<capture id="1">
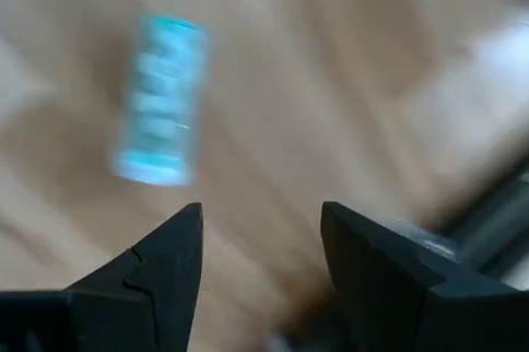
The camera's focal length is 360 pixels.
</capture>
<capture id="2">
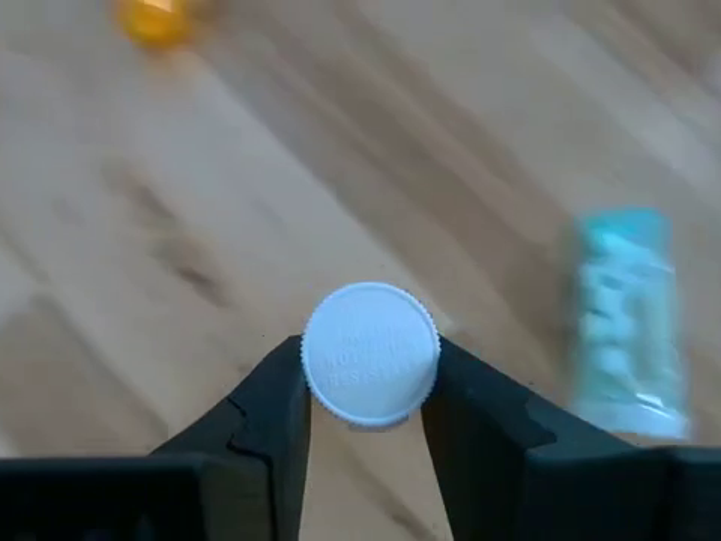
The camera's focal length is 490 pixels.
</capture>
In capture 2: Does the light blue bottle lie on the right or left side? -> Right
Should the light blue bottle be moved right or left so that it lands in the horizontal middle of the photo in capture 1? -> Right
